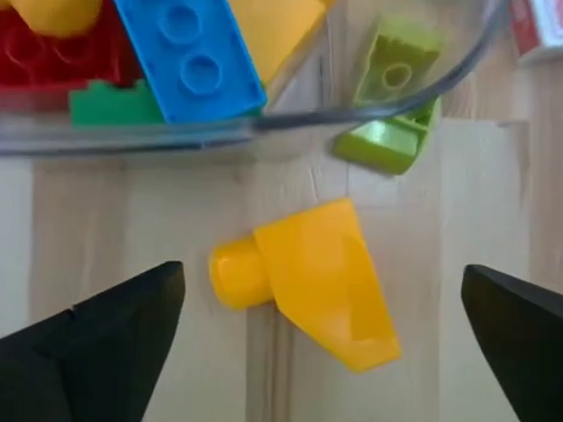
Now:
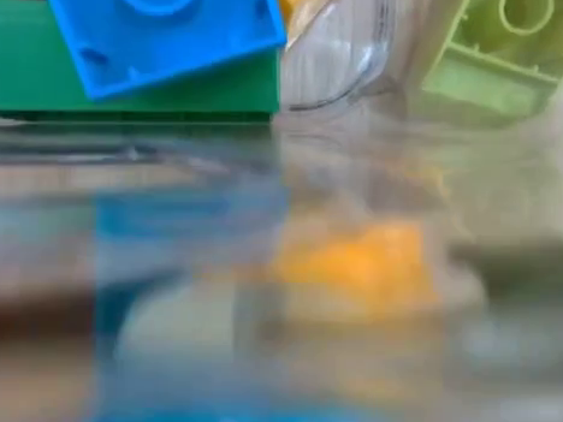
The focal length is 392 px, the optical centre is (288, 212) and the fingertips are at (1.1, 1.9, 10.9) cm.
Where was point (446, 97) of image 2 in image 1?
[362, 141]
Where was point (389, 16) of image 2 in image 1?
[326, 87]
